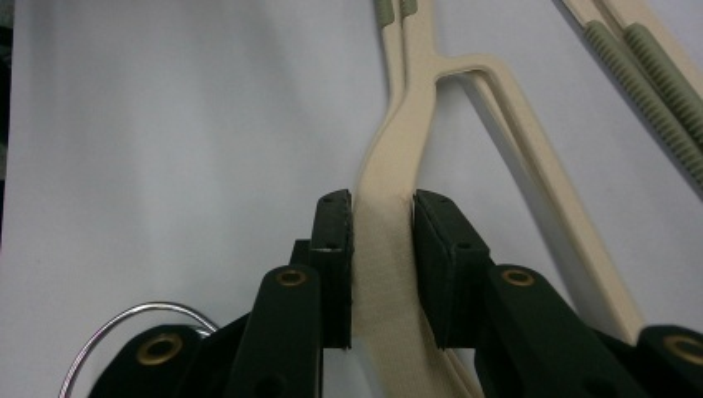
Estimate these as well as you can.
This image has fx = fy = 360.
[request] depth check: the spot at pixel column 372, row 271 vs the spot at pixel column 214, row 161, which is farther
[reply] the spot at pixel column 214, row 161
[request] What distance is there between the spot at pixel column 421, row 53 and the spot at pixel column 98, row 284? Answer in meters.
[reply] 0.138 meters
[request] Is the camera more than 0.08 meters away from the spot at pixel column 421, row 53?
[reply] yes
